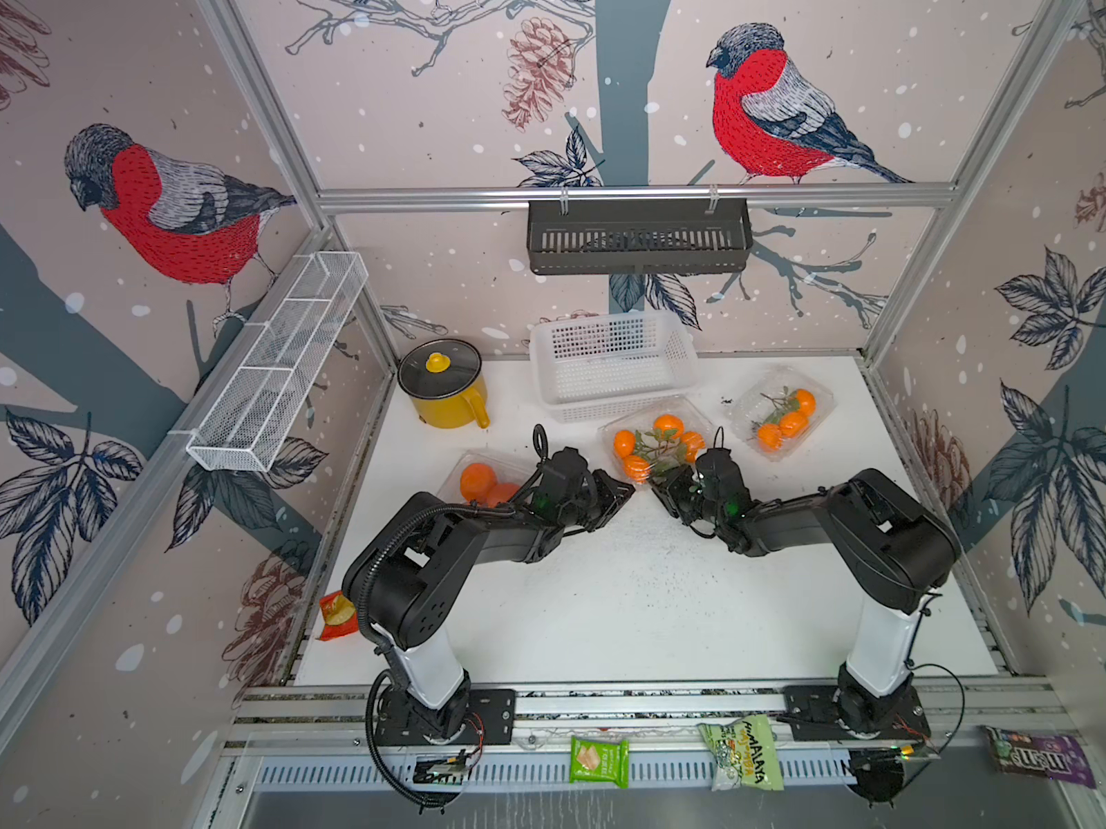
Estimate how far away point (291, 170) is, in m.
0.883
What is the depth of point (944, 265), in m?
1.034
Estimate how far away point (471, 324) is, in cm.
121.2
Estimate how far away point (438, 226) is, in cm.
102.4
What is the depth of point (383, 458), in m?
1.086
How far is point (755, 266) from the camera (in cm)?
108.6
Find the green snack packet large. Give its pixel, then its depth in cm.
(746, 754), 70.6 cm
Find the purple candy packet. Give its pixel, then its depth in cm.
(1061, 757), 69.9 cm
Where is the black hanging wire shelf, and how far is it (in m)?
(563, 240), 0.956 m
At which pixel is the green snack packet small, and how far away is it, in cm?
(589, 760), 69.9 cm
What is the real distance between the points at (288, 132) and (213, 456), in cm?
55.2
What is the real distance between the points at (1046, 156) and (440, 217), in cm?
104.4
